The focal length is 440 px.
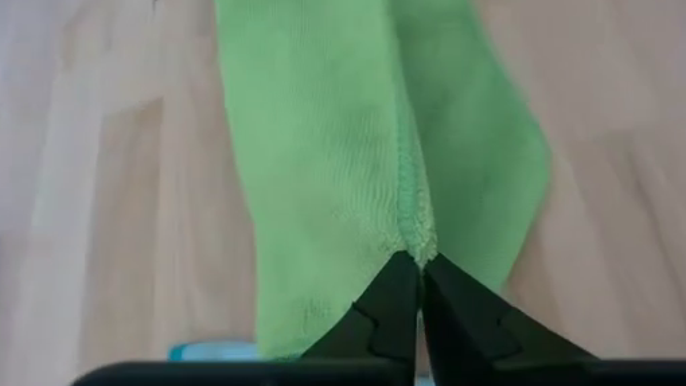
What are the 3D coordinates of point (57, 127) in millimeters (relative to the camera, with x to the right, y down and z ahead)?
(-201, -46, 324)

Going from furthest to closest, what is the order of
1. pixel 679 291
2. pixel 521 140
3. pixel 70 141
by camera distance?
1. pixel 70 141
2. pixel 521 140
3. pixel 679 291

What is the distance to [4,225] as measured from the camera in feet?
0.997

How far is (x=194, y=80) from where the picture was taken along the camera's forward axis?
0.302 m

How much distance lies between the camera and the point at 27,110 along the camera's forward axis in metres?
0.339

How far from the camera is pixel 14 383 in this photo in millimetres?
259

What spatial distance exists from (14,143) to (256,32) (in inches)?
7.84

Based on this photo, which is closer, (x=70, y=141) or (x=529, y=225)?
(x=529, y=225)

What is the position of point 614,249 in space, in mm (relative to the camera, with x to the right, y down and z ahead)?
(126, 26, 191)

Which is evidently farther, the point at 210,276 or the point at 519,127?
the point at 210,276

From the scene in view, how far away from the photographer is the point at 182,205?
26.9cm

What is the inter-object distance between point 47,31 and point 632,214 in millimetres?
432

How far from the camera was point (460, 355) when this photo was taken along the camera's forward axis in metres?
0.070

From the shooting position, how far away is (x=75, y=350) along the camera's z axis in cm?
25.5

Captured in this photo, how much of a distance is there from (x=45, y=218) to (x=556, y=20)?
1.115ft

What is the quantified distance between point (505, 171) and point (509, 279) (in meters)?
0.054

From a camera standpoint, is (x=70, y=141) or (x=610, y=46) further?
(x=70, y=141)

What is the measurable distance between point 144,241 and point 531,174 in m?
0.223

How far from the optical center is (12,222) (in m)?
0.303

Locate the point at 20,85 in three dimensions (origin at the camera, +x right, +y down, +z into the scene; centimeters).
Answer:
(-24.4, -8.2, 35.1)

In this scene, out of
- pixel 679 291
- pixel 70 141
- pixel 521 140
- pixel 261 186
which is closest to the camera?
pixel 679 291

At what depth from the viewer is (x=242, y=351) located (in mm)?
220

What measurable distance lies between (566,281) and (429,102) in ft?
0.377
